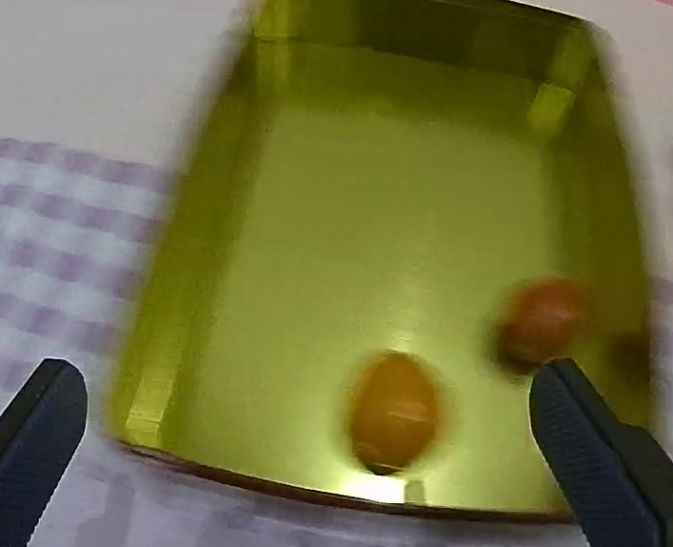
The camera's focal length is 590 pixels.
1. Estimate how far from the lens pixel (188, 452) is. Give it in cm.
20.3 centimetres.
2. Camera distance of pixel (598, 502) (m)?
0.085 metres.
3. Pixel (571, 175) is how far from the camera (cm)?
27.2 centimetres.
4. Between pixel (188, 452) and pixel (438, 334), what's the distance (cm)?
10.5 centimetres.
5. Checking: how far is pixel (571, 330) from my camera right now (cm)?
20.6 centimetres.
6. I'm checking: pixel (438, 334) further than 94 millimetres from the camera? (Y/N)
Y.
